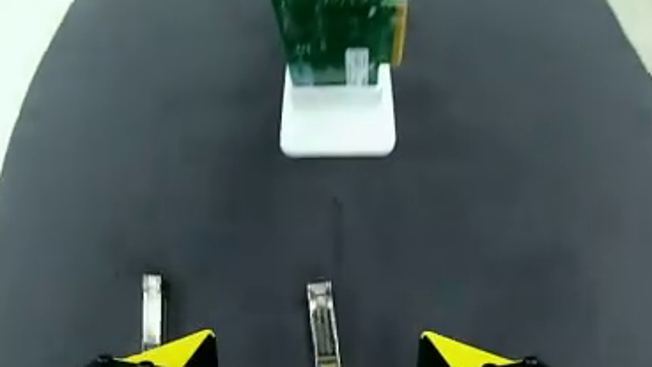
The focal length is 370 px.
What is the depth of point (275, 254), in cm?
23.6
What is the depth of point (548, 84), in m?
0.27
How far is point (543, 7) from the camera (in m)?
0.31
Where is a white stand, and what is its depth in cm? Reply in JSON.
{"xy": [326, 121], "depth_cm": 26.1}
